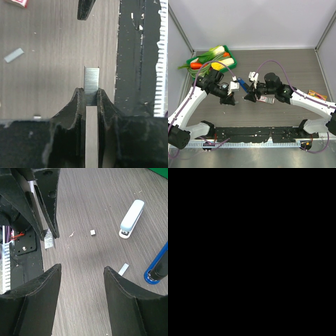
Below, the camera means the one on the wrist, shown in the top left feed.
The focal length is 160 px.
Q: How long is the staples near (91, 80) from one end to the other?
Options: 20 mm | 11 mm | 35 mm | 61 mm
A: 35 mm
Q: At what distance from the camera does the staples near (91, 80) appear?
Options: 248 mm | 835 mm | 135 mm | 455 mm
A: 135 mm
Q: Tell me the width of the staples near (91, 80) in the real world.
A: 13 mm
